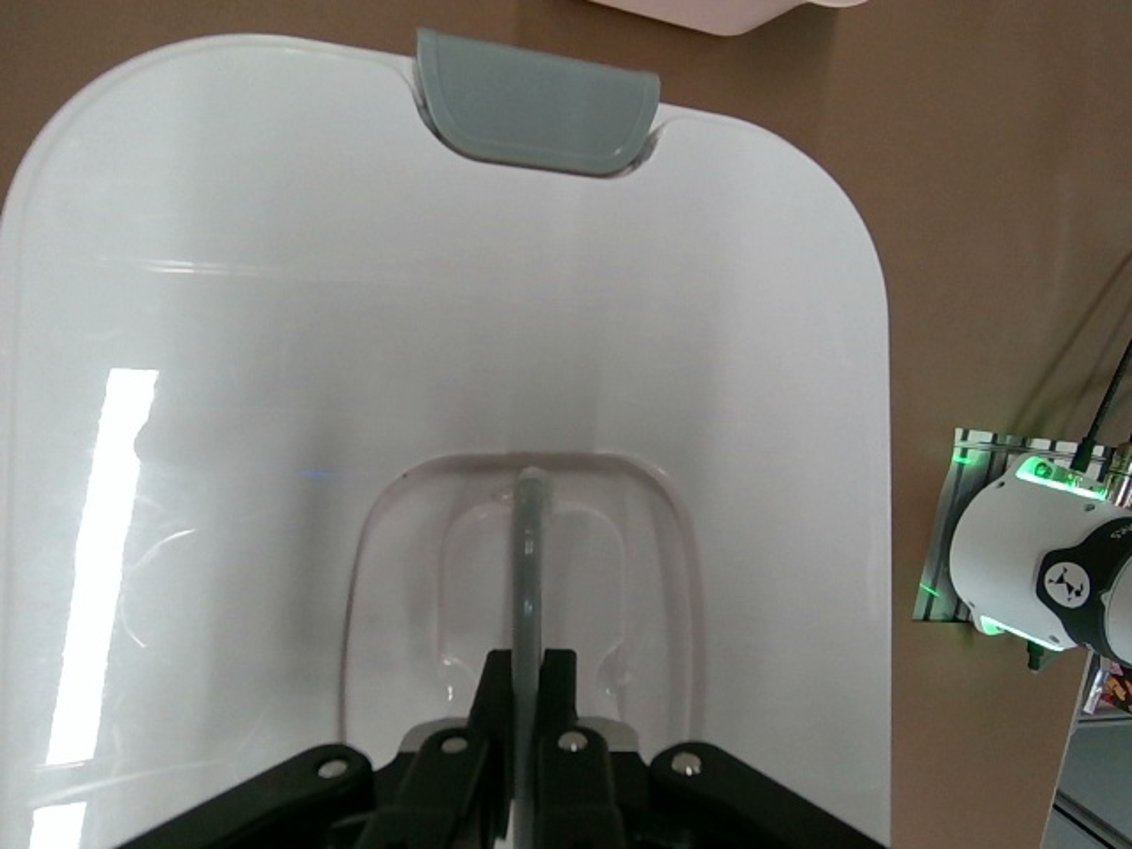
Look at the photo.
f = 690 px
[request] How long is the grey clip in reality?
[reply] close to 63 millimetres
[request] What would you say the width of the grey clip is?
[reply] 29 millimetres or so.
